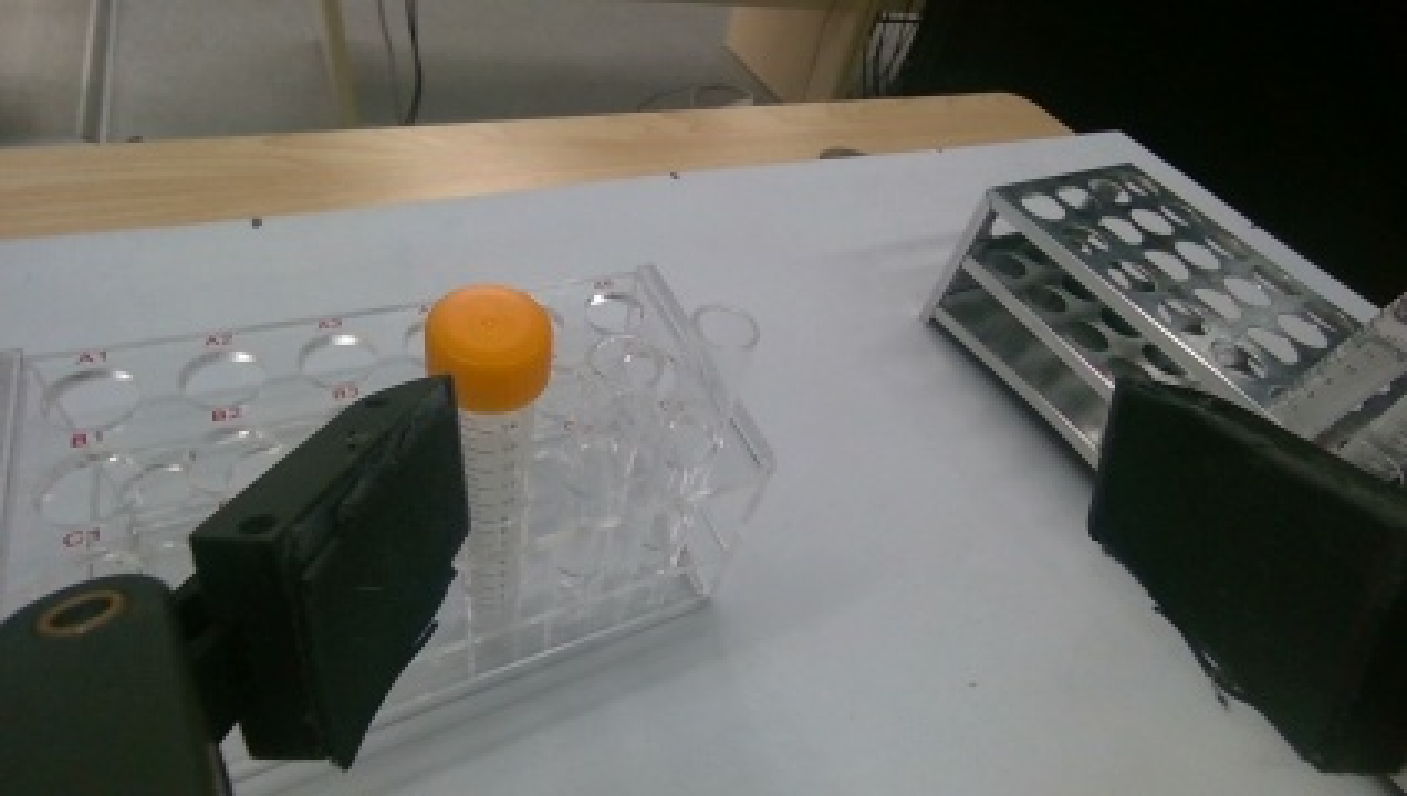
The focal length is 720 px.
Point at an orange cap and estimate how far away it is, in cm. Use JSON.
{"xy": [486, 323], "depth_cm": 11.9}
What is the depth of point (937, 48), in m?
1.401
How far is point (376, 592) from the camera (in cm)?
7.1
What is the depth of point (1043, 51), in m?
1.217
